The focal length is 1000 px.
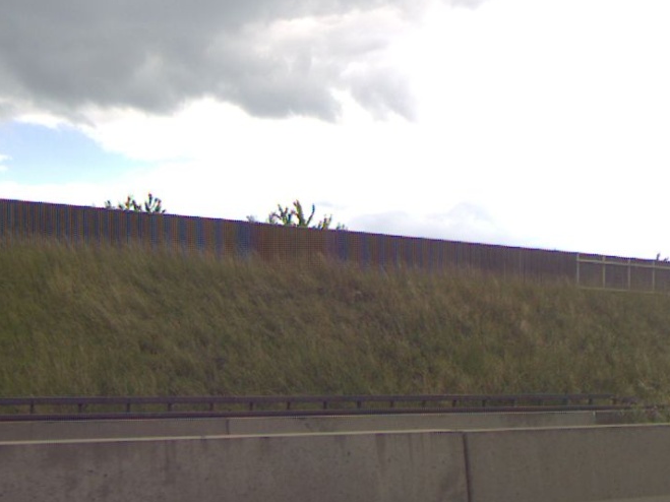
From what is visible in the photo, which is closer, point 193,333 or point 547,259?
point 193,333

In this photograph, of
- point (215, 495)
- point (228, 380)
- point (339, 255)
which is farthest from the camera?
point (339, 255)

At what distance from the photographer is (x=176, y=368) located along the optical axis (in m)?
33.0

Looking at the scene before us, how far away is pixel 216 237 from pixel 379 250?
8846 millimetres

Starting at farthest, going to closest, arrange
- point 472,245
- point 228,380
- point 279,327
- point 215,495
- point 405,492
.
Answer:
point 472,245, point 279,327, point 228,380, point 405,492, point 215,495

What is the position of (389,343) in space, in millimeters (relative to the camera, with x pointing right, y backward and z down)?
(2111, -40080, 3603)

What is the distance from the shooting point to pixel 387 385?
32348 mm

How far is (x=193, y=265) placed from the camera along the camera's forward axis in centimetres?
4015

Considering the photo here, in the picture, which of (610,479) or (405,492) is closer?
(405,492)

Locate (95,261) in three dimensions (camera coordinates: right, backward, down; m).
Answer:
(-9.16, -37.58, 0.37)

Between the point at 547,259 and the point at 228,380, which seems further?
the point at 547,259

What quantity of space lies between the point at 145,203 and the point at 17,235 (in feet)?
42.0

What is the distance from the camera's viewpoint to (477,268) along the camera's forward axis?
5164 cm

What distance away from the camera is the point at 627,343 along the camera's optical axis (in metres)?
49.0

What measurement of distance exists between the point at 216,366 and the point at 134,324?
128 inches

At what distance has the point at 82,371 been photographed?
31.2m

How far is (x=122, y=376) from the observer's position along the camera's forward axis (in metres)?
31.5

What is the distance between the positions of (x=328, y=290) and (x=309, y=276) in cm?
100

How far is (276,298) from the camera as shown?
4051cm

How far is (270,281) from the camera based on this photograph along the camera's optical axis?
1621 inches

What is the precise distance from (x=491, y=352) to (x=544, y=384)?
2.63 m

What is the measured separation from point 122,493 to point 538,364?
38522 mm

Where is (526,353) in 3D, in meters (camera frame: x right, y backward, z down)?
(8.11, -43.59, 4.26)
